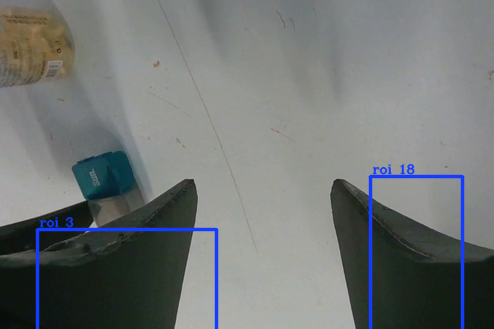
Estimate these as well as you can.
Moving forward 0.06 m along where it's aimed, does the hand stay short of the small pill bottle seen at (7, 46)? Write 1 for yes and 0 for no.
1
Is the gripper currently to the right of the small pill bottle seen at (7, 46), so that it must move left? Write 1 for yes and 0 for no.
1
